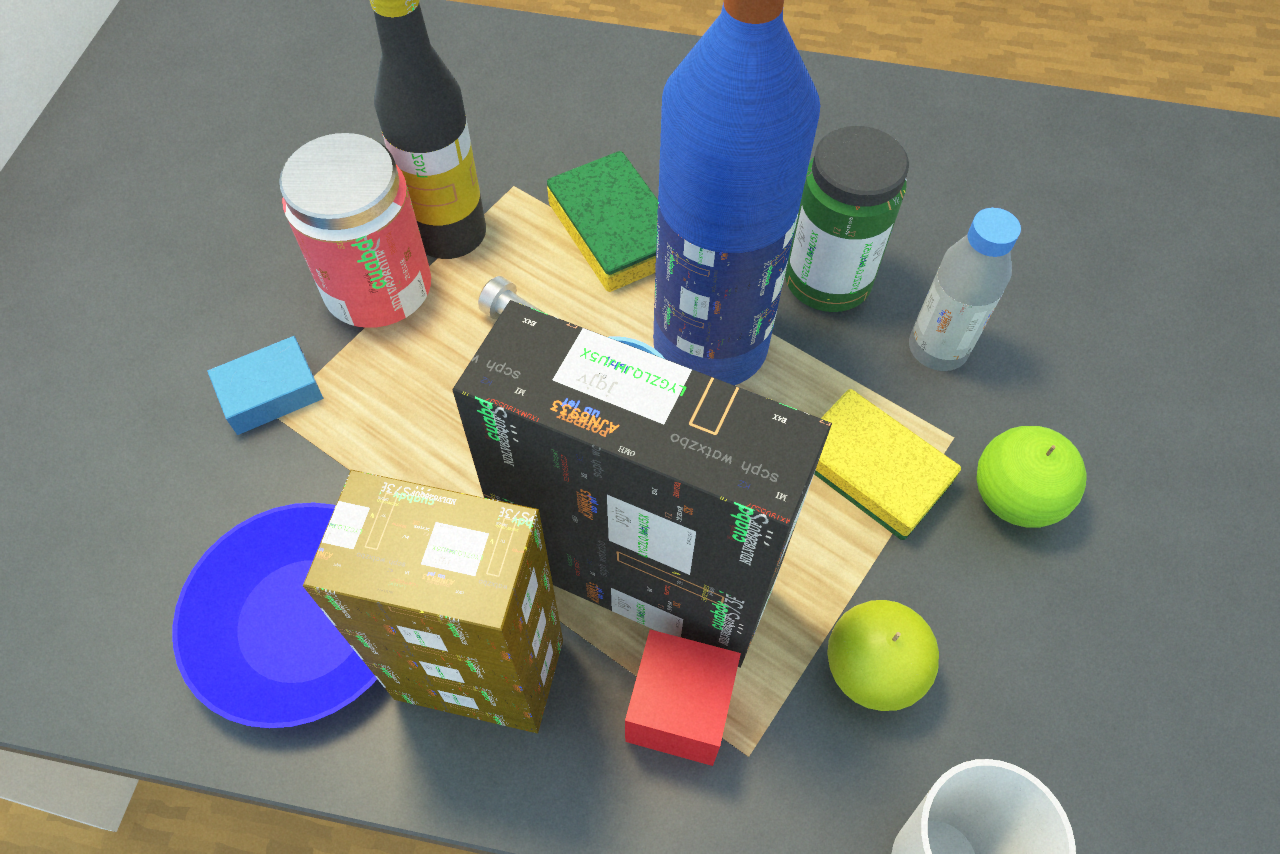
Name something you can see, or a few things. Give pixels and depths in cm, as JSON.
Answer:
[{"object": "block", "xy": [264, 385], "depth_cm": 70.2}]

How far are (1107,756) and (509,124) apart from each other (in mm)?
666

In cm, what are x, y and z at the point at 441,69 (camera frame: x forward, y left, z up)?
(66.2, 13.2, 23.8)

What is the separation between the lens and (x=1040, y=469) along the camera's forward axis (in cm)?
63.4

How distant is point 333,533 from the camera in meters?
0.456

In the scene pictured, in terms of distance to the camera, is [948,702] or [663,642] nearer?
[663,642]

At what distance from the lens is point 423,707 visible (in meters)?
0.617

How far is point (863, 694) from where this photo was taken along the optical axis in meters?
0.584

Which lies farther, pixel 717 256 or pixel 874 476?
pixel 874 476

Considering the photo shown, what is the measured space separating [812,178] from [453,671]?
0.402m

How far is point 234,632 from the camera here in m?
0.634

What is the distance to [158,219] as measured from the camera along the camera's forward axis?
2.654 feet

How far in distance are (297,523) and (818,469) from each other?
0.354m

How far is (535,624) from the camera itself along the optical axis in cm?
52.0

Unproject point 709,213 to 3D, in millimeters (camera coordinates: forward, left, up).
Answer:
(571, -40, 123)

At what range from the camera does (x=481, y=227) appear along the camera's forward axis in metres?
0.789

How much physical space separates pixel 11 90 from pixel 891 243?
741 mm

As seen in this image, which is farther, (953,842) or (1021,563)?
(1021,563)
